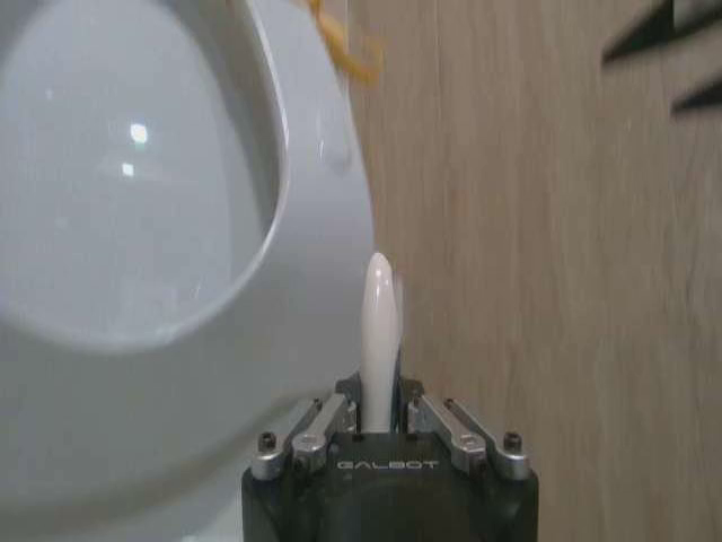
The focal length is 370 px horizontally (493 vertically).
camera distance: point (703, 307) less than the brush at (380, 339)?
no

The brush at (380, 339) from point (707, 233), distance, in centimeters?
43 centimeters

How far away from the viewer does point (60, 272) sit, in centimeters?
24 centimeters

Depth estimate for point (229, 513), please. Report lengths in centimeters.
24 centimeters

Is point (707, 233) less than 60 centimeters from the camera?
yes

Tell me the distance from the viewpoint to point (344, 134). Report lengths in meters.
0.32 meters

